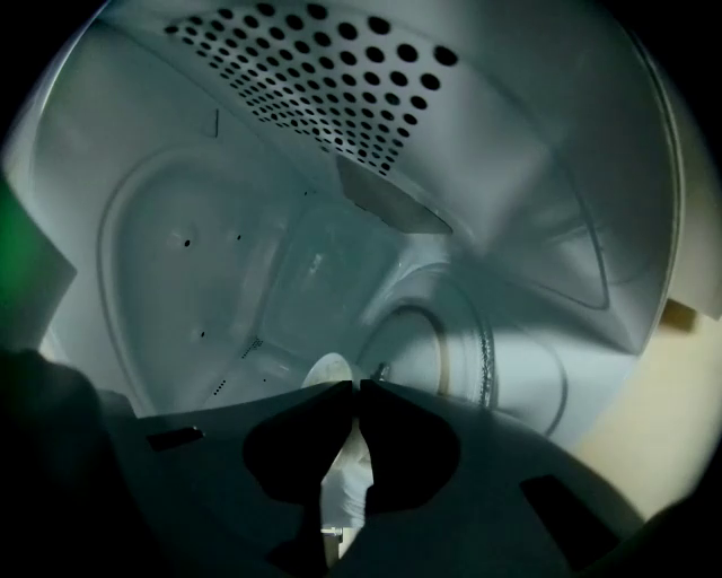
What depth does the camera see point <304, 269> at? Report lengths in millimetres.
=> 264 mm
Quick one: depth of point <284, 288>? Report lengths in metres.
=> 0.270 m
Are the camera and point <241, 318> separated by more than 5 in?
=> yep
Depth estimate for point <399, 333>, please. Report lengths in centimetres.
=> 18.6 cm
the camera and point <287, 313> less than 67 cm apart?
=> yep
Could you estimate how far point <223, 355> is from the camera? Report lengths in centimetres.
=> 20.3 cm
